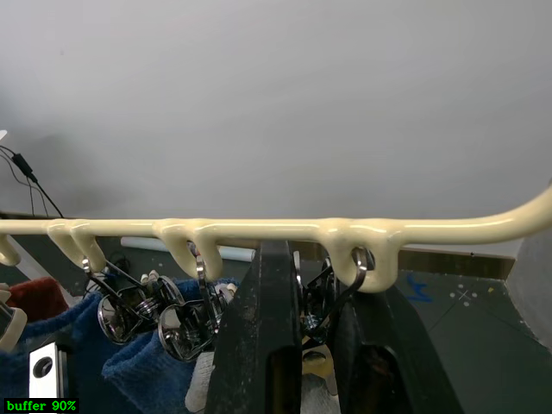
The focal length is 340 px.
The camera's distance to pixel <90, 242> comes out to 92 millimeters.
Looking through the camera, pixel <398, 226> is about 65 millimeters away.
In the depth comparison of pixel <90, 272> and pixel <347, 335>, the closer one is pixel <347, 335>.
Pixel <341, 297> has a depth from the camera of 69 millimeters.
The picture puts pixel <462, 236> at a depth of 62 millimeters.
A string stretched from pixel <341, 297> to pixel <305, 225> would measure 17 millimeters.
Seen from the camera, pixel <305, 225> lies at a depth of 72 millimeters.
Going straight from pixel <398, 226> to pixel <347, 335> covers 24 millimeters.
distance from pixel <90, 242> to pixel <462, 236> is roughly 91 millimeters
